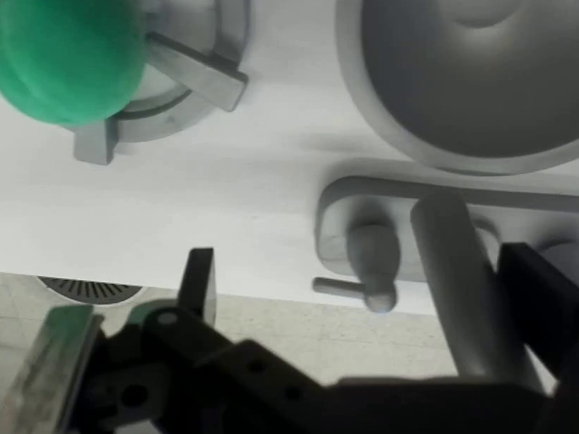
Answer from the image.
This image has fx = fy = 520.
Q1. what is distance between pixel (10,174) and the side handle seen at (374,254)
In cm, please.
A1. Approximately 20cm

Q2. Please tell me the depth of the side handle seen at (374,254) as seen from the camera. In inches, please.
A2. Approximately 10in

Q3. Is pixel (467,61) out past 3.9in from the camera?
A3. Yes

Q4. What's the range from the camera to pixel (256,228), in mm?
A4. Approximately 293mm

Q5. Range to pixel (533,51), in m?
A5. Approximately 0.24m

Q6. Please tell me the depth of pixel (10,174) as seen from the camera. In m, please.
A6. Approximately 0.28m

